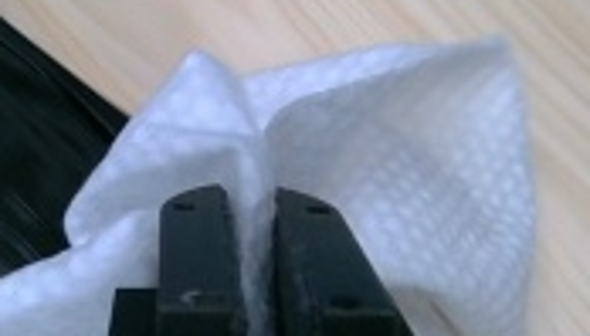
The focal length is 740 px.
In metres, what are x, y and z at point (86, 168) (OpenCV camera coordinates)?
(-0.044, 0.000, 0.151)

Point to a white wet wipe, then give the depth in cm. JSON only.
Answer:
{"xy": [398, 151], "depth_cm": 12.1}

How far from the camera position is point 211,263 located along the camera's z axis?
3.09 inches

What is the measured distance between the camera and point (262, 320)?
0.09 m

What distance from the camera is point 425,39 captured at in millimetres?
183

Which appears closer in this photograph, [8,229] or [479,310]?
[479,310]

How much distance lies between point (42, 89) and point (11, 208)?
0.097ft

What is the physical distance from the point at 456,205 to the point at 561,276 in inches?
1.72

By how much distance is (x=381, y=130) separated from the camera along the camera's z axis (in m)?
0.12

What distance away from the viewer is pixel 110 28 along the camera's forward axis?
17.3 centimetres

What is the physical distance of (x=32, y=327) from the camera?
8.8 cm

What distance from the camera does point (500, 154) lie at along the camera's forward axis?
5.43 inches

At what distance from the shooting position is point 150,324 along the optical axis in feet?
0.26

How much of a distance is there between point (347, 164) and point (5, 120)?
0.08m

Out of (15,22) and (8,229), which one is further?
(15,22)

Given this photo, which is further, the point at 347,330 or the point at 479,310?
the point at 479,310

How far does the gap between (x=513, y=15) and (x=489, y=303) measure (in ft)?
0.30

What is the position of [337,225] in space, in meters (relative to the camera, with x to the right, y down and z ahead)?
(0.005, 0.007, 0.092)
